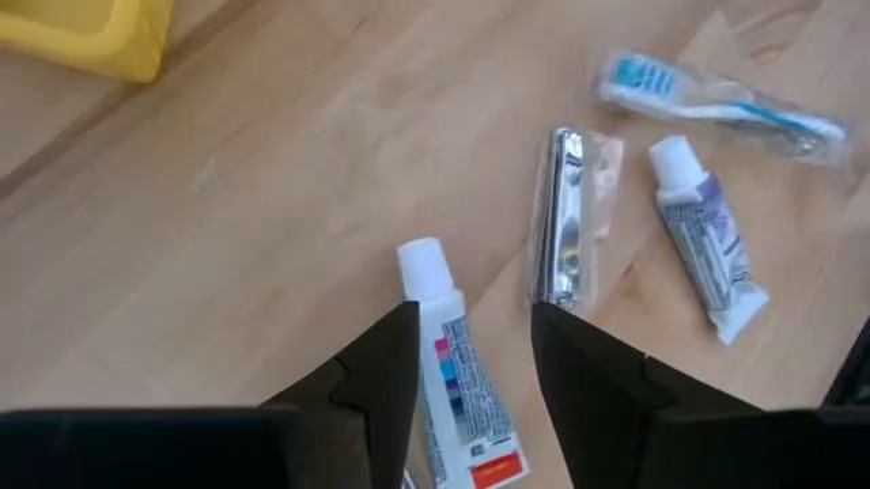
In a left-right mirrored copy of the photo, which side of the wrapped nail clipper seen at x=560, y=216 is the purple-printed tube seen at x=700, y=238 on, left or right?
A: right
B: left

B

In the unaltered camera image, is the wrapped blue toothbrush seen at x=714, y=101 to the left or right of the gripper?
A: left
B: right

B

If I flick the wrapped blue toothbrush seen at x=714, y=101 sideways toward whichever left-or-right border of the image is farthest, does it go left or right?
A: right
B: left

B

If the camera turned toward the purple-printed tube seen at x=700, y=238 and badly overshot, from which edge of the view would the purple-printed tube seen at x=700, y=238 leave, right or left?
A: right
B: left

B

